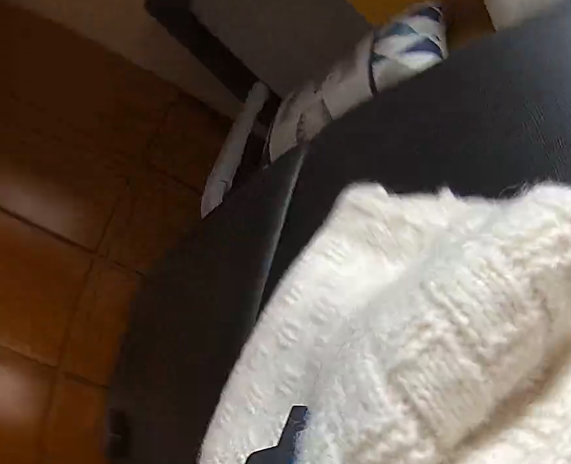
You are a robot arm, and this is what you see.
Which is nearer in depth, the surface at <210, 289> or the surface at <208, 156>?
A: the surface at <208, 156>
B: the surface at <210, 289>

B: the surface at <210, 289>

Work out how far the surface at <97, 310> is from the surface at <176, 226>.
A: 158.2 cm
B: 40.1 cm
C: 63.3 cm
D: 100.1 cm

B: 40.1 cm

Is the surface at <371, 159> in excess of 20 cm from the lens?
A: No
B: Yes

B: Yes

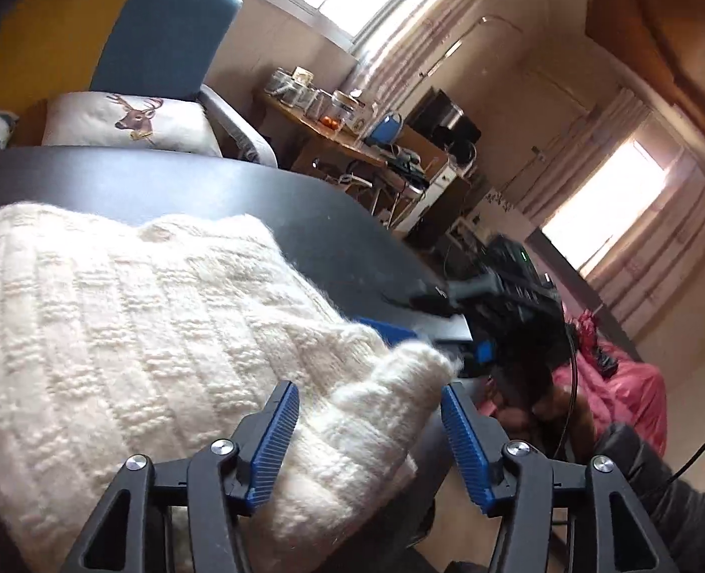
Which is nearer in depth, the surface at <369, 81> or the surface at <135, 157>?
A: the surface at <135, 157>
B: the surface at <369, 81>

A: the surface at <135, 157>

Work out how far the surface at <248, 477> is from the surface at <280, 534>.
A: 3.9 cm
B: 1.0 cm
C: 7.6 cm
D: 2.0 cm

A: 3.9 cm

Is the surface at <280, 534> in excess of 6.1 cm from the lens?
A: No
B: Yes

B: Yes

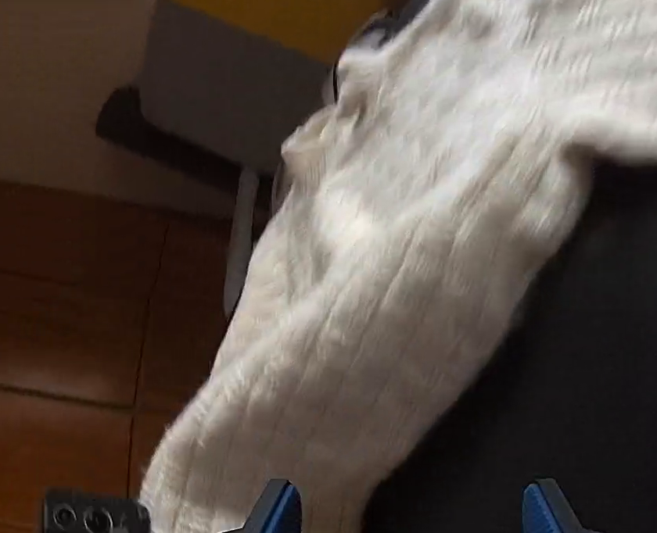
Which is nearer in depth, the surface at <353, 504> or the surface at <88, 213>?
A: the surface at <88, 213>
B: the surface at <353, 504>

B: the surface at <353, 504>

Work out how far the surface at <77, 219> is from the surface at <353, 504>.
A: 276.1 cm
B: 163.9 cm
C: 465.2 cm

B: 163.9 cm

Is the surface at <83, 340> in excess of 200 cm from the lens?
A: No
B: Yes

A: No

